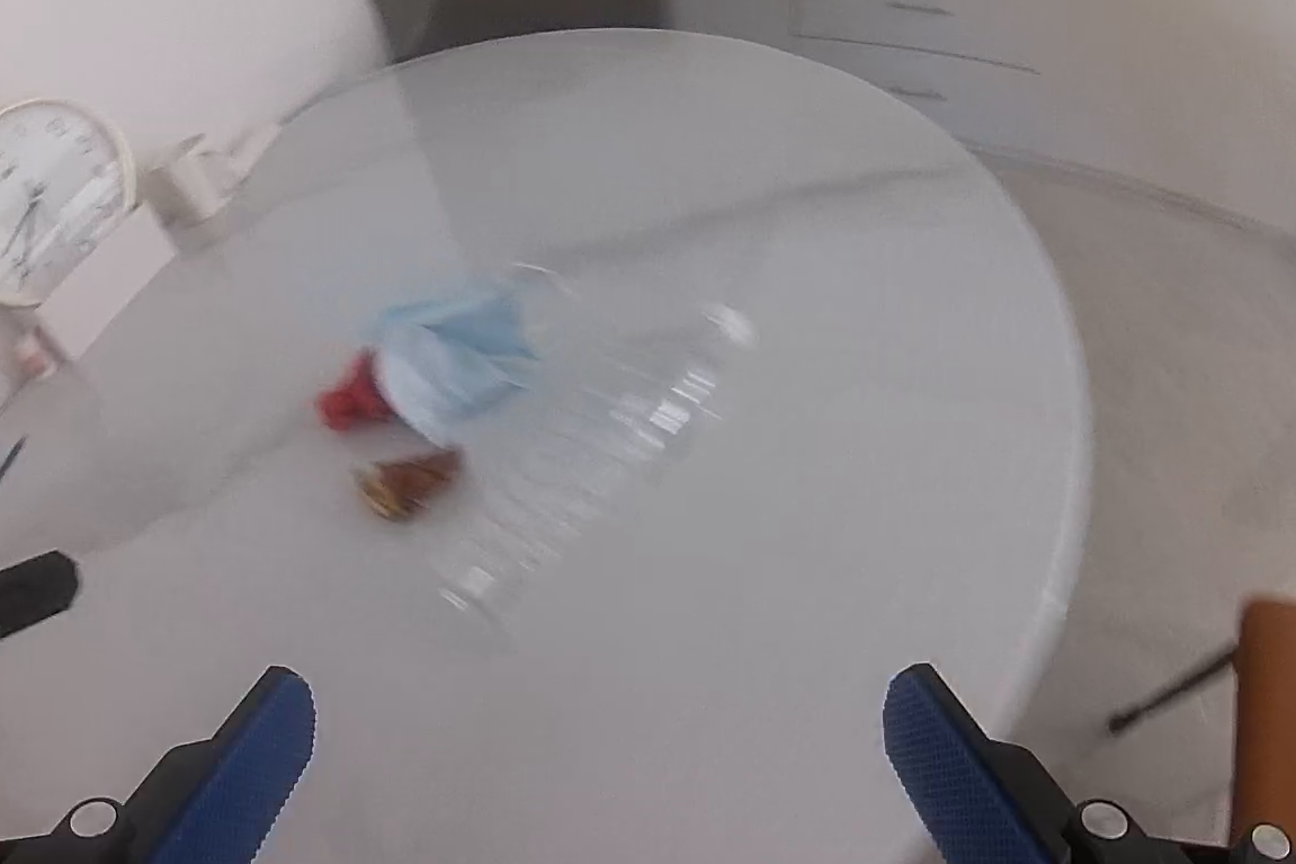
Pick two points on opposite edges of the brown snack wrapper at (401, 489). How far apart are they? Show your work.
Real span ≈ 5.7 cm
Endpoints: (364, 498), (457, 476)
Span in pixels = √((457 − 364)² + (498 − 476)²) = 96 px
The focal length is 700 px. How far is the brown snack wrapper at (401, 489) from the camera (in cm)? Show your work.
Distance = focal length × real span / span in pixels = 700 × 5.7 / 96 = 41.6 cm
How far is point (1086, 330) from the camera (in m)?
1.324
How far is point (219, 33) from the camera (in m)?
0.754
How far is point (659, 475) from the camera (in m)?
0.376
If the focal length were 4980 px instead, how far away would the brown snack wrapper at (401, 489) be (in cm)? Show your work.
Distance = focal length × real span / span in pixels = 4980 × 5.7 / 96 = 295.7 cm
